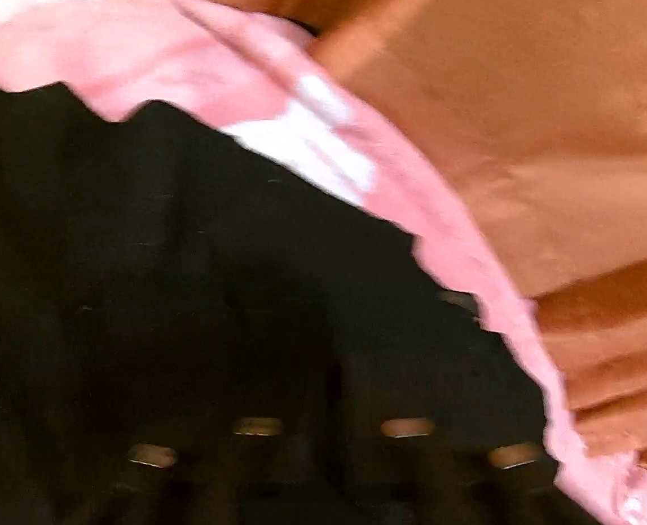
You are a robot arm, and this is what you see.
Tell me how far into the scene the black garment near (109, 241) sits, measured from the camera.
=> The camera is 10.3 centimeters from the black garment near (109, 241).
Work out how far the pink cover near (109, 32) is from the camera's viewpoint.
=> 13.0 centimeters from the camera.
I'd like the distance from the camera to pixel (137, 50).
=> About 14.2 centimeters from the camera.
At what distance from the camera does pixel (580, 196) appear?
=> It's 21.1 centimeters away.
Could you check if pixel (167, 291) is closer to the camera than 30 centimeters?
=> yes
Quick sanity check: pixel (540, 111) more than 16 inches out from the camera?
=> no
